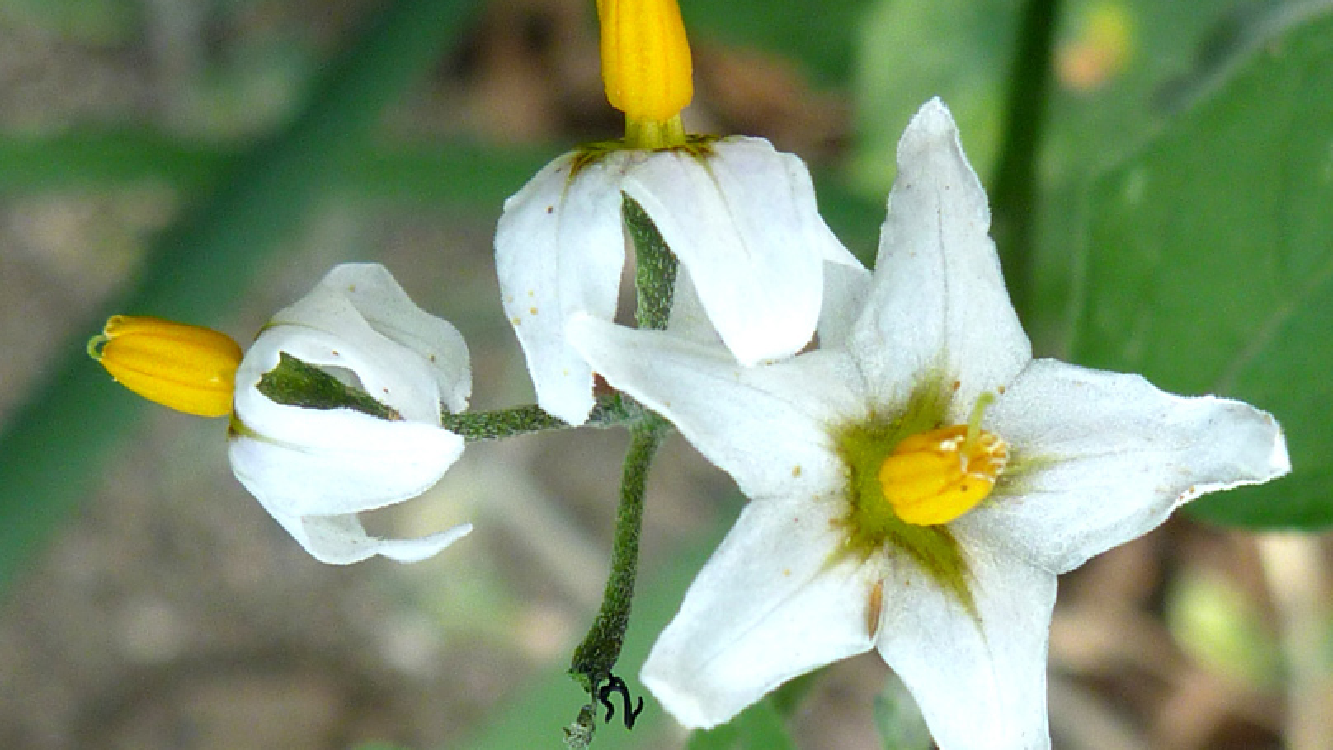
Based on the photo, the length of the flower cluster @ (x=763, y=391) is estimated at 27 mm.
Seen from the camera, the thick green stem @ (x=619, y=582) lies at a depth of 54 mm.
